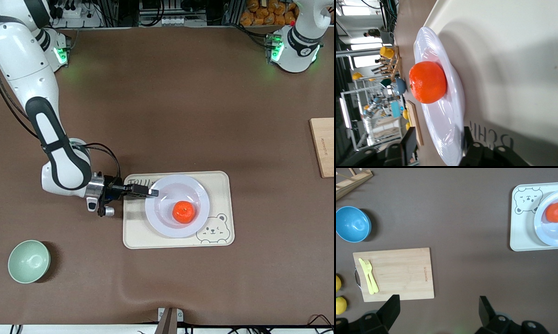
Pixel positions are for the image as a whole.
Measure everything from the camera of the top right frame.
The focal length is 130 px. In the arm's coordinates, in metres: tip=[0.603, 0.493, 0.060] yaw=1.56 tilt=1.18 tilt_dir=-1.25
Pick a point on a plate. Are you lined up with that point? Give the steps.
Plate: pixel (440, 121)
Where the gripper would land if lowered straight down: (475, 120)
Error right in the image ≈ -0.089 m
Error up in the image ≈ -0.063 m
Image right, in the arm's axes = (cos(yaw), sin(yaw)) = (cos(1.56), sin(1.56)) = (0.011, 1.000)
Image up, in the arm's axes = (-sin(yaw), cos(yaw)) = (-1.000, 0.011)
Move = error right * image right + error up * image up = -0.089 * (0.011, 1.000) + (-0.063) * (-1.000, 0.011) = (0.062, -0.090) m
Goal = tip + move = (0.603, 0.493) + (0.062, -0.090) = (0.665, 0.403) m
Length of the move = sqrt(0.062^2 + (-0.090)^2) = 0.109 m
Lined up (within 0.02 m)? 0.109 >= 0.02, so no
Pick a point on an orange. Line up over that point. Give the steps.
Orange: pixel (428, 82)
Where the gripper would land if lowered straight down: (475, 120)
Error right in the image ≈ -0.069 m
Error up in the image ≈ 0.037 m
Image right, in the arm's axes = (cos(yaw), sin(yaw)) = (cos(1.56), sin(1.56)) = (0.011, 1.000)
Image up, in the arm's axes = (-sin(yaw), cos(yaw)) = (-1.000, 0.011)
Move = error right * image right + error up * image up = -0.069 * (0.011, 1.000) + 0.037 * (-1.000, 0.011) = (-0.038, -0.069) m
Goal = tip + move = (0.603, 0.493) + (-0.038, -0.069) = (0.565, 0.424) m
Length of the move = sqrt((-0.038)^2 + (-0.069)^2) = 0.079 m
Already lined up (within 0.02 m)? 0.079 >= 0.02, so no
